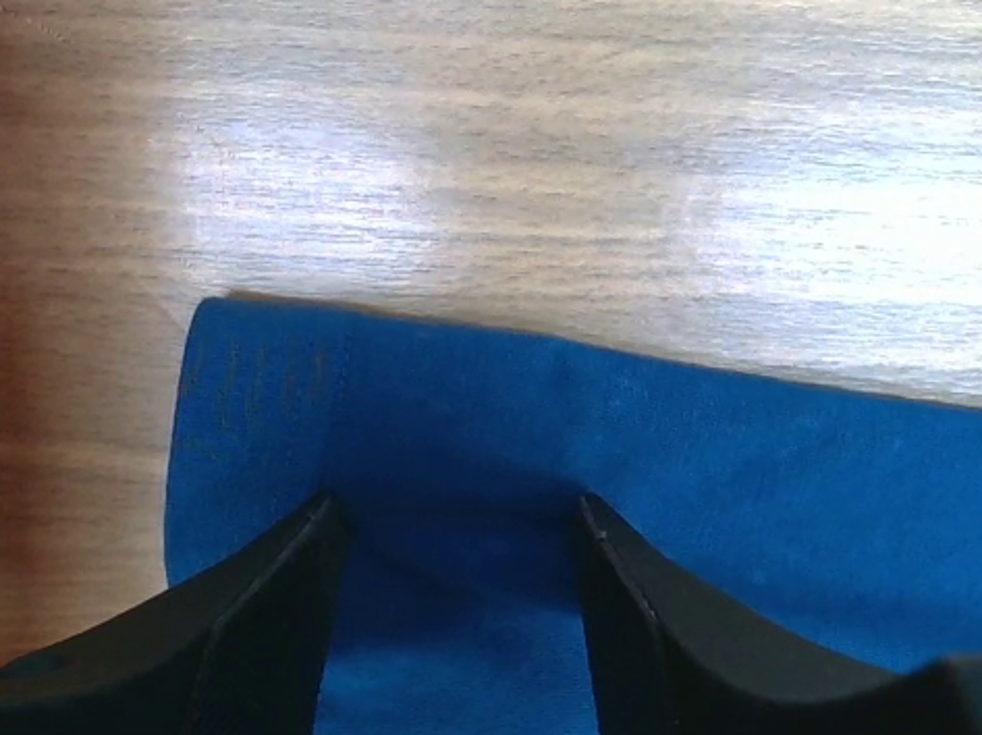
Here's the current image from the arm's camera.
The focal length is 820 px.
- Estimate how far the blue cloth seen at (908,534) sits to the left or right of the gripper tips. Report lengths in inches. Positive means left.
= -3.4
